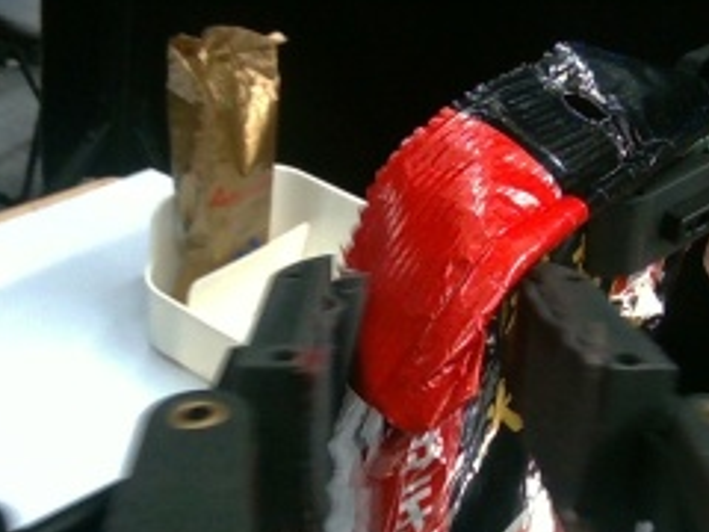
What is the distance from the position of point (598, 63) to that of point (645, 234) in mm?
43

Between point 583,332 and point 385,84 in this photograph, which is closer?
point 583,332

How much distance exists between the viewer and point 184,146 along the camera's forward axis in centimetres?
35.2

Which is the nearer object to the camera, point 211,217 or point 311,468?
point 311,468

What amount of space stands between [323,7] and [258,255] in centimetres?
80.0

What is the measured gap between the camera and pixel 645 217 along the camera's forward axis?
152mm

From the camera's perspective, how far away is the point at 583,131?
14.0 cm

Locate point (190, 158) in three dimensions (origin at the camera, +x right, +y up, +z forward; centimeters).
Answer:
(-8.9, 5.8, 35.2)

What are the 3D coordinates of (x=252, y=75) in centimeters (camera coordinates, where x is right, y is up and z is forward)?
(-5.7, 10.7, 36.6)

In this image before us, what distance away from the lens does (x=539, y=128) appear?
13.7 centimetres

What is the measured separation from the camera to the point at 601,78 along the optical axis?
0.494ft

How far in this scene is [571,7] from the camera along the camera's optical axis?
0.908 metres

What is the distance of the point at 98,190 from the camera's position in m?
0.548

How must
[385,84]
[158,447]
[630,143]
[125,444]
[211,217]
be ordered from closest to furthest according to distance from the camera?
[158,447] < [630,143] < [125,444] < [211,217] < [385,84]

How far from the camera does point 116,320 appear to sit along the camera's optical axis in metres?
0.413

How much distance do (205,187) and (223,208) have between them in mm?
18

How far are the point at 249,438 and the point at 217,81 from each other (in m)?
0.308

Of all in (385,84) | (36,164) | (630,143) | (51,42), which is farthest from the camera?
(36,164)

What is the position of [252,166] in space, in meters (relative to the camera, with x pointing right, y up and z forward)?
(-0.060, 0.058, 0.379)

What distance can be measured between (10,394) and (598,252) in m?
0.314

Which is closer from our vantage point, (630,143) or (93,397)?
(630,143)

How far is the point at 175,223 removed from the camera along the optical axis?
37.9cm

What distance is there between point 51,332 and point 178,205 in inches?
4.45
